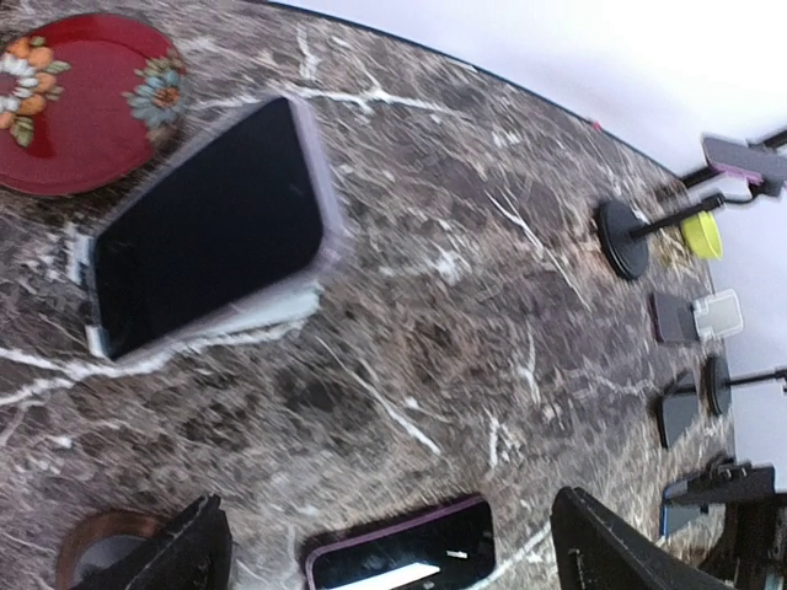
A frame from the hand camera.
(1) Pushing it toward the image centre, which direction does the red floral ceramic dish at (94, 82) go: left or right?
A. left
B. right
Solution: B
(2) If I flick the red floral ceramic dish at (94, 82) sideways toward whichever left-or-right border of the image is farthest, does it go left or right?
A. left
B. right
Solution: B
